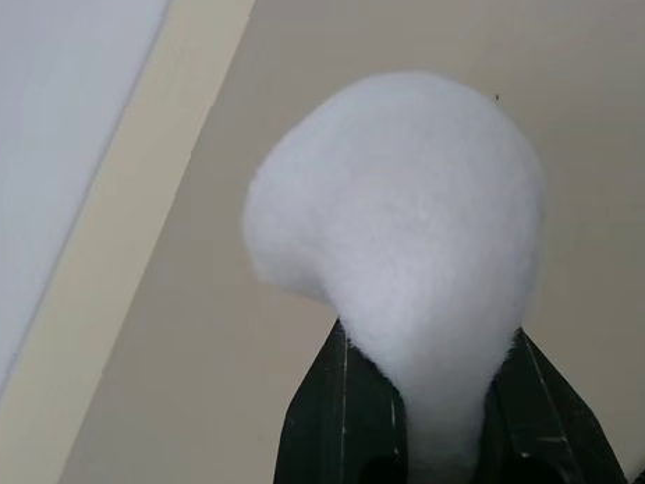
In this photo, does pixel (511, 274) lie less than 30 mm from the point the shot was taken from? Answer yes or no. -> No.
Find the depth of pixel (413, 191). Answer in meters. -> 0.064 m.
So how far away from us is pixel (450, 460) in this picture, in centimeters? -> 6.4 cm.
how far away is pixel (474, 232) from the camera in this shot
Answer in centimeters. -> 6.3 cm.
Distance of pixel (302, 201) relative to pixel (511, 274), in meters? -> 0.028 m.
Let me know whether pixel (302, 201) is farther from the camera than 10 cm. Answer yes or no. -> No.
